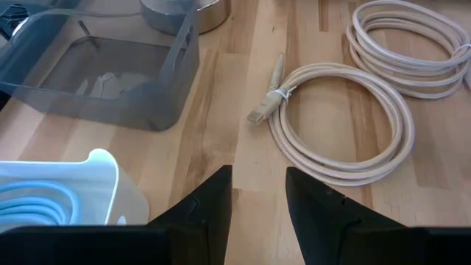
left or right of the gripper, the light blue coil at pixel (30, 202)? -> left
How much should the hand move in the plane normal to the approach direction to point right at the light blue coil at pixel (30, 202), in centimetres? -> left by 20 centimetres, down by 7 centimetres
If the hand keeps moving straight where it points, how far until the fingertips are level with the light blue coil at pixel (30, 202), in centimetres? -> 8 centimetres
